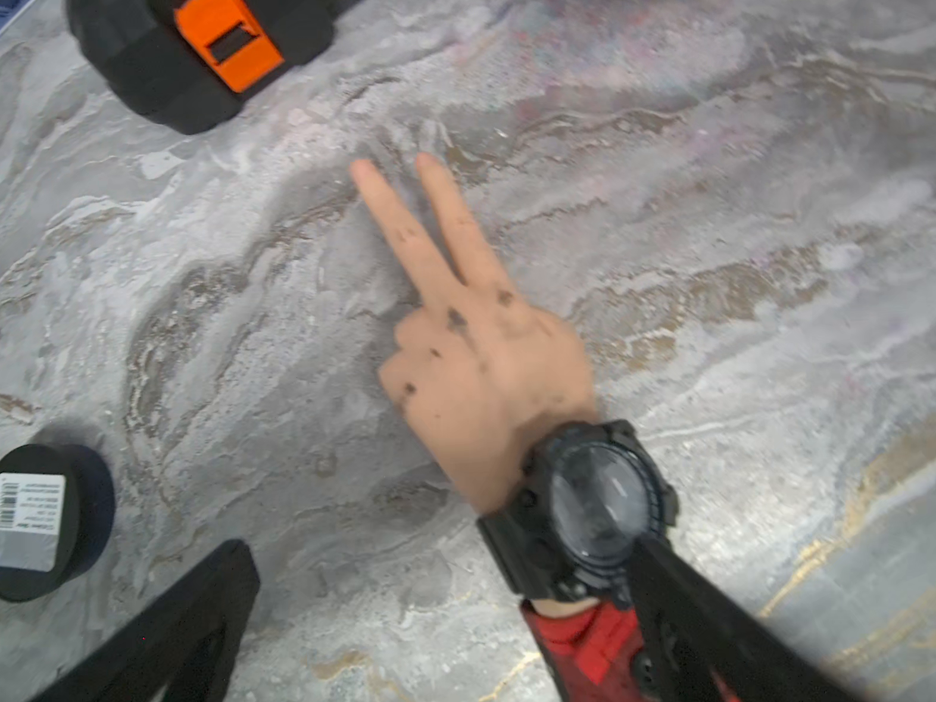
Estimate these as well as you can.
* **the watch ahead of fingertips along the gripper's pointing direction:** 3 cm
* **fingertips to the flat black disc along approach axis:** 10 cm
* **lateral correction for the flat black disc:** left
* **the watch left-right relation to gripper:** right
